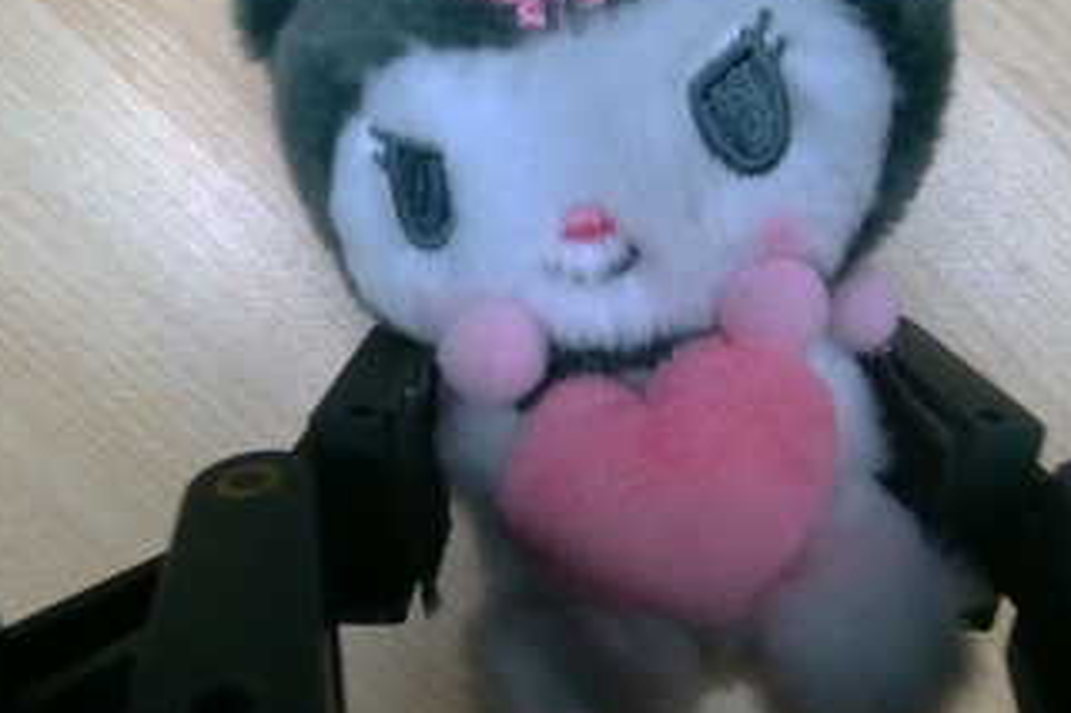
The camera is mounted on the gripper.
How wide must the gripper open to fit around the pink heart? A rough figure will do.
3 cm.
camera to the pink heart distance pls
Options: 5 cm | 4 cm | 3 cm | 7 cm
7 cm
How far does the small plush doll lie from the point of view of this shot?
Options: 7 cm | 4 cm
7 cm
